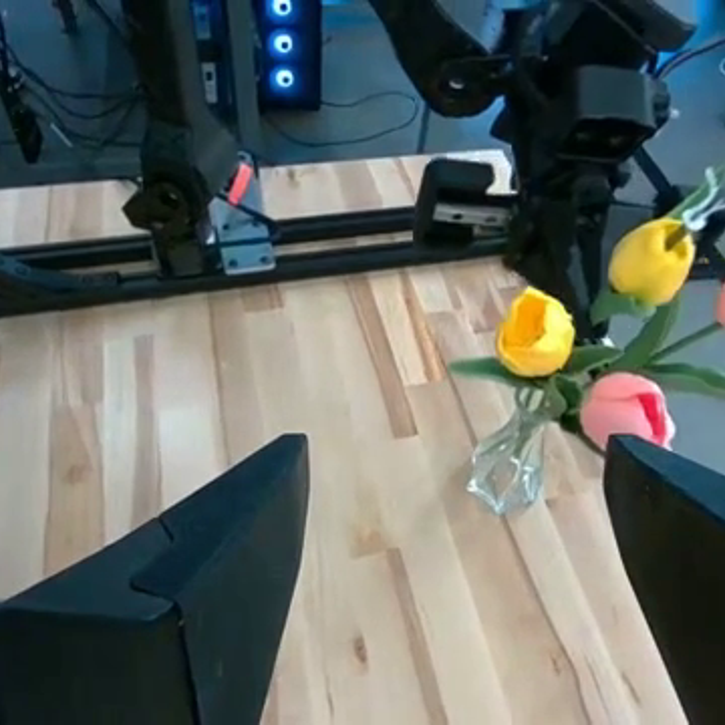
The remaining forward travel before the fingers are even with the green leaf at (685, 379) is 225 mm.
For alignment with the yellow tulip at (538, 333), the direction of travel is right.
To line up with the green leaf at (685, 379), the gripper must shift right.
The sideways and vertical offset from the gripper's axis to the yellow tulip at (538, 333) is 44 mm right and 34 mm down.
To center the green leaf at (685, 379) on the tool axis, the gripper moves 135 mm right and 78 mm down.
